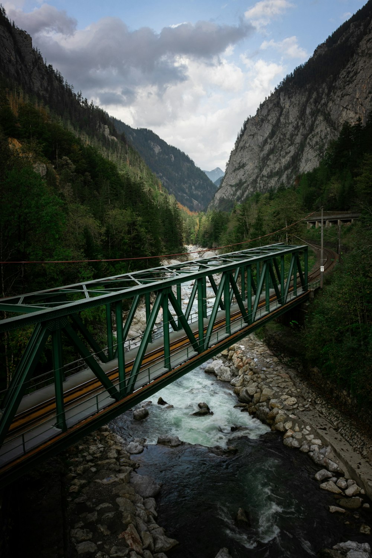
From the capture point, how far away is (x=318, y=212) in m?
61.8

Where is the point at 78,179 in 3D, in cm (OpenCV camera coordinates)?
(-2357, -2193, 6356)

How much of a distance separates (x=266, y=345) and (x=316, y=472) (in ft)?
44.8

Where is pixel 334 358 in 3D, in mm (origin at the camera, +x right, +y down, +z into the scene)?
(8744, 4695, 17031)

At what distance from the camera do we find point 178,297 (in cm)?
1673

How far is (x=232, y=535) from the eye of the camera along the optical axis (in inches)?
412

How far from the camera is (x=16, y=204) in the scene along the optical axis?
18016 mm

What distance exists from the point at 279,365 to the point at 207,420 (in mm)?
8133

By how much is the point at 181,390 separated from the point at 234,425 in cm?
525

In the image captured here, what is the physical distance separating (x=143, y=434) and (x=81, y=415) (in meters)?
8.65

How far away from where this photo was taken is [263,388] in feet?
63.1

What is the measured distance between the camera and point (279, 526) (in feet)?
35.4

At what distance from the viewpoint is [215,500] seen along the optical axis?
12.0 meters

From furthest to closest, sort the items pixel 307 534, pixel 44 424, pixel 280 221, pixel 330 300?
pixel 280 221
pixel 330 300
pixel 307 534
pixel 44 424

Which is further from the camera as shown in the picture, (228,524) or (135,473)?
(135,473)

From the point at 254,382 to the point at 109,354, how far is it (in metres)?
12.0

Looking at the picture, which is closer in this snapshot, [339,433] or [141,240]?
[339,433]

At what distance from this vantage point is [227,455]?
14.5 metres

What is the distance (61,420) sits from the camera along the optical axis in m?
8.09

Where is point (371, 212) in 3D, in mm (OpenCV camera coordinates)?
(14054, -5061, 21938)

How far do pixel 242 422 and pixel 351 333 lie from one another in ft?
27.0

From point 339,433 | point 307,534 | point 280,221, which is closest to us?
point 307,534

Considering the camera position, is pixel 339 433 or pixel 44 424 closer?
pixel 44 424
